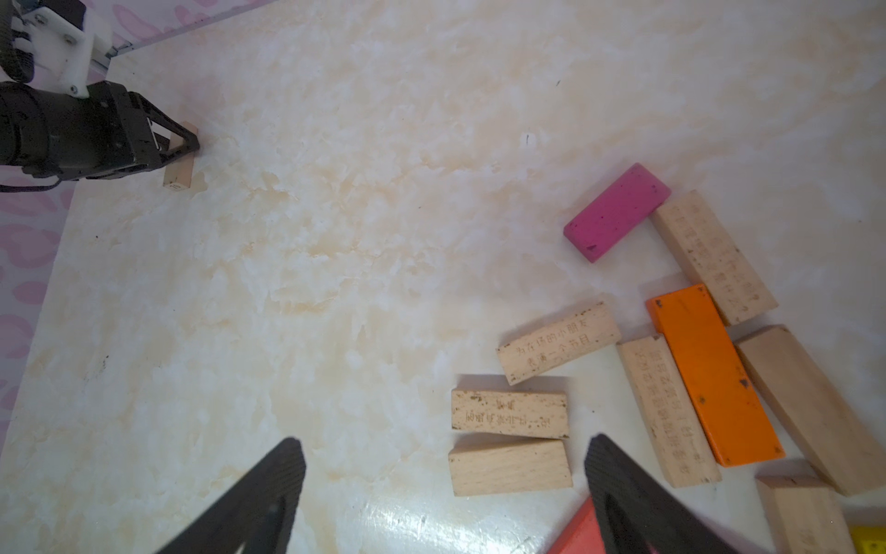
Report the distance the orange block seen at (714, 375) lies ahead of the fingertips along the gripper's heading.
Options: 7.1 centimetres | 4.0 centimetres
7.1 centimetres
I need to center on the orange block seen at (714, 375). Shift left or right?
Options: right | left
right
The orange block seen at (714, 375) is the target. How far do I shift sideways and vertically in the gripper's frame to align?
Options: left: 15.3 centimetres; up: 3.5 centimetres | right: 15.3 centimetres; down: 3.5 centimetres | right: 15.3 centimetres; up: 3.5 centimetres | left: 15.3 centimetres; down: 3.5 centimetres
right: 15.3 centimetres; down: 3.5 centimetres
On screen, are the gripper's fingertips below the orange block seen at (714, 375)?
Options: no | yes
yes
